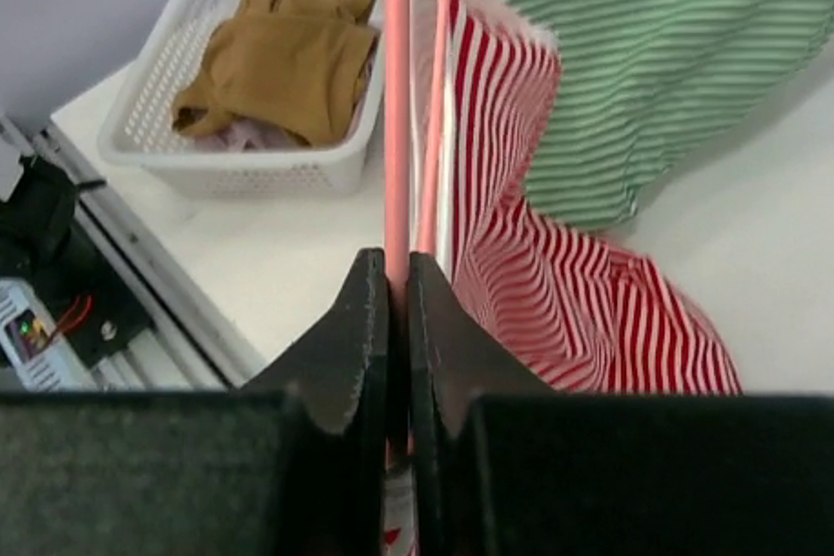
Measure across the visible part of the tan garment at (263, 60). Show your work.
True size: about 16.8 cm
Opposite edges: (204, 56), (364, 68)
Apparent size = sqrt((364 - 204)^2 + (68 - 56)^2) = 160 px
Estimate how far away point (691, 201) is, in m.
0.631
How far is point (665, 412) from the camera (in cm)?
3.3
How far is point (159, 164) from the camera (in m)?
0.628
